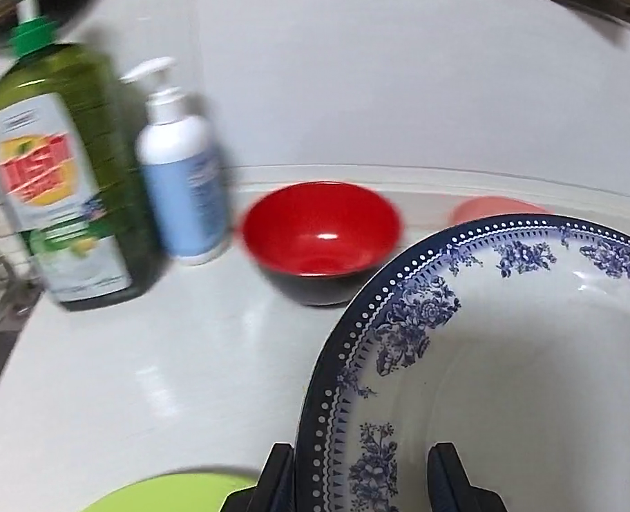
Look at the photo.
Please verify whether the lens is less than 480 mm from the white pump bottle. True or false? True
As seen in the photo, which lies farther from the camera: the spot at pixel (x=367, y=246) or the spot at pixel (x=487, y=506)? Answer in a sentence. Out of the spot at pixel (x=367, y=246) and the spot at pixel (x=487, y=506), the one further from the camera is the spot at pixel (x=367, y=246).
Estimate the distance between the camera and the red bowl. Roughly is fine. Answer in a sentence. The red bowl appears at a camera distance of 328 mm.
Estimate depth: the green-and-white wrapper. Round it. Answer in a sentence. I don't see the green-and-white wrapper anywhere in the frame.
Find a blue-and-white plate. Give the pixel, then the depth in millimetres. (x=561, y=403), 107 mm
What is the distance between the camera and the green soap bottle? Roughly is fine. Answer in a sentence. The range from the camera to the green soap bottle is 239 mm.
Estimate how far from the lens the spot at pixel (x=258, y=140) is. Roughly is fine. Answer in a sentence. From the lens, the spot at pixel (x=258, y=140) is about 345 mm away.
